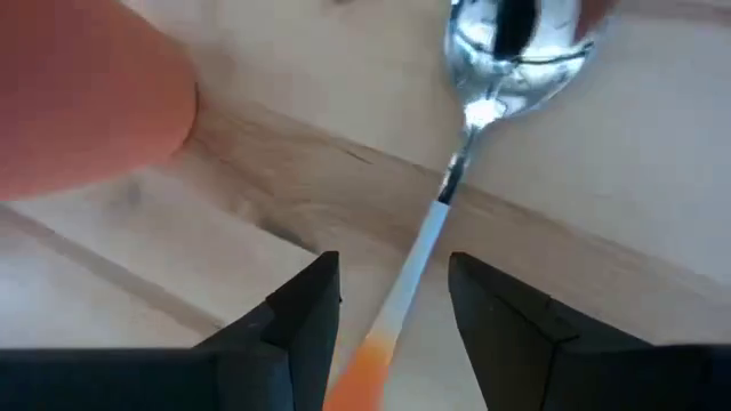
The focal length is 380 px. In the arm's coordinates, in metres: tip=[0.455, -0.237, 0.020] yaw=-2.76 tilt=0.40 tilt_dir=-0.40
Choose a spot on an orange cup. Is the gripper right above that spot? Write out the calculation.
Orange cup: pixel (97, 83)
Where the gripper would land: (412, 256)
Error right in the picture ≈ -0.075 m
Error up in the picture ≈ 0.052 m
Picture right, in the arm's axes = (cos(yaw), sin(yaw)) = (cos(-2.76), sin(-2.76)) = (-0.928, -0.372)
Picture up, in the arm's axes = (-sin(yaw), cos(yaw)) = (0.372, -0.928)
Move = error right * picture right + error up * picture up = -0.075 * (-0.928, -0.372) + 0.052 * (0.372, -0.928) = (0.089, -0.020) m
New position = tip + move = (0.455, -0.237) + (0.089, -0.020) = (0.544, -0.257) m
Distance to move = sqrt(0.089^2 + (-0.020)^2) = 0.091 m
Lined up (within 0.02 m)? 0.091 >= 0.02, so no
